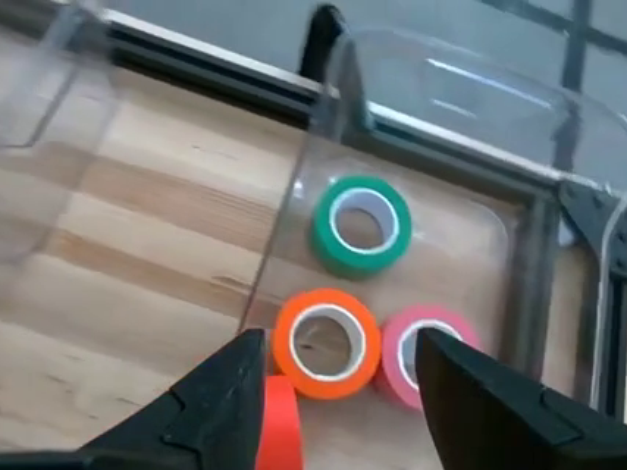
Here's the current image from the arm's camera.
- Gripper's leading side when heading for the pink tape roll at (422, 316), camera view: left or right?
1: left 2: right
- 2: right
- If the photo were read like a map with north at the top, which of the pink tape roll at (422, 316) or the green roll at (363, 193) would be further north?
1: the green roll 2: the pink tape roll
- 1: the green roll
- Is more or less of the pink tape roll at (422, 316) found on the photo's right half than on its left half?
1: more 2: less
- 1: more
